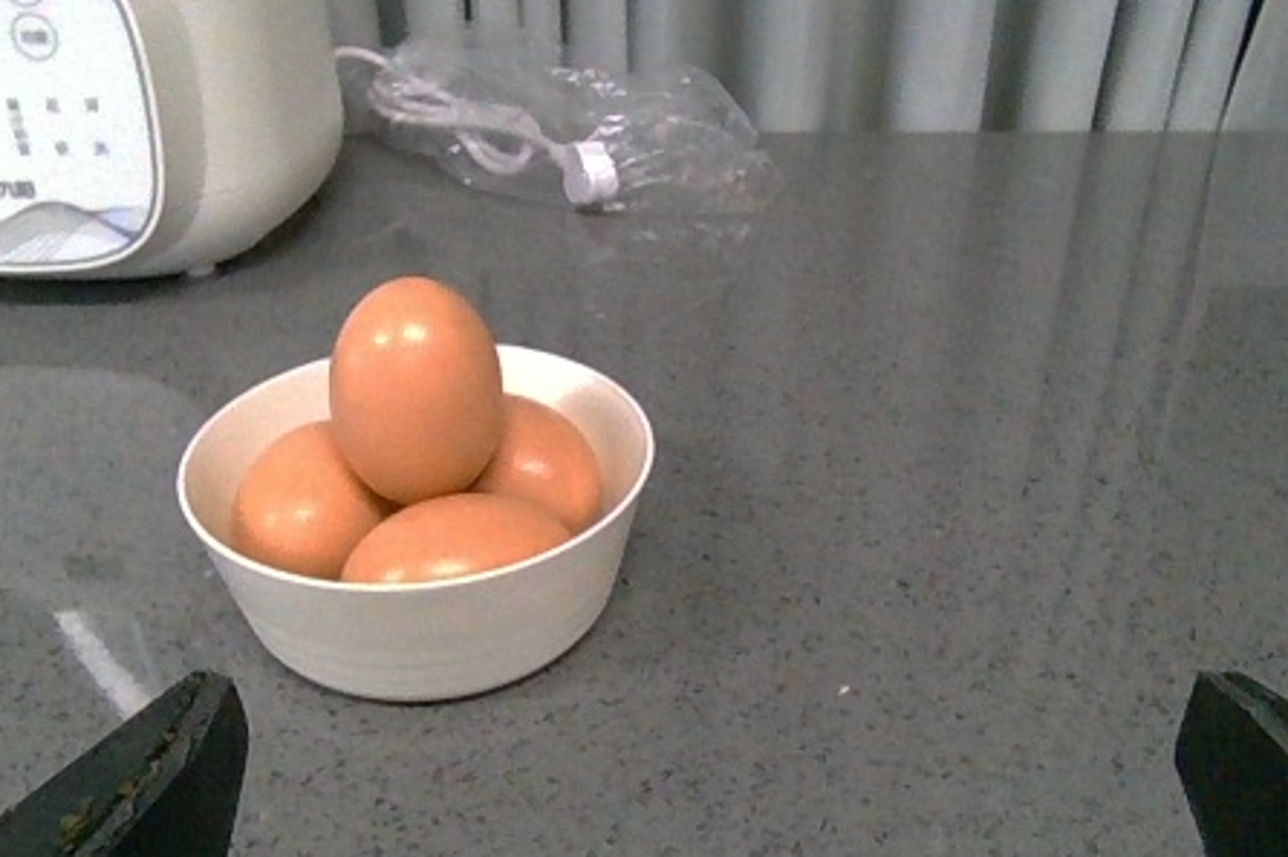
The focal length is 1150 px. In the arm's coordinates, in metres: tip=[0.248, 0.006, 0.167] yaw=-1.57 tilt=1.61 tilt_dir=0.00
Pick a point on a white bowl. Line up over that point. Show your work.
White bowl: pixel (425, 633)
Spot straight below the gripper: below the picture
Gap right in the picture ≈ -0.048 m
Gap up in the picture ≈ 0.125 m
Picture right, in the arm's axes = (cos(yaw), sin(yaw)) = (cos(-1.57), sin(-1.57)) = (0.001, -1.000)
Picture up, in the arm's axes = (-sin(yaw), cos(yaw)) = (1.000, 0.001)
Move = gap right × picture right + gap up × picture up = -0.048 × (0.001, -1.000) + 0.125 × (1.000, 0.001) = (0.125, 0.048) m
New position = tip + move = (0.248, 0.006) + (0.125, 0.048) = (0.373, 0.054) m
Length of the move = √(0.125² + 0.048²) = 0.134 m
Lined up to begin with (within 0.02 m)? 0.134 ≥ 0.02, so no
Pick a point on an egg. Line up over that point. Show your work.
Egg: pixel (414, 388)
Spot straight below the gripper: below the picture
Gap right in the picture ≈ -0.052 m
Gap up in the picture ≈ 0.166 m
Picture right, in the arm's axes = (cos(yaw), sin(yaw)) = (cos(-1.57), sin(-1.57)) = (0.001, -1.000)
Picture up, in the arm's axes = (-sin(yaw), cos(yaw)) = (1.000, 0.001)
Move = gap right × picture right + gap up × picture up = -0.052 × (0.001, -1.000) + 0.166 × (1.000, 0.001) = (0.166, 0.052) m
New position = tip + move = (0.248, 0.006) + (0.166, 0.052) = (0.414, 0.058) m
Length of the move = √(0.166² + 0.052²) = 0.174 m
Lined up to begin with (within 0.02 m)? 0.174 ≥ 0.02, so no
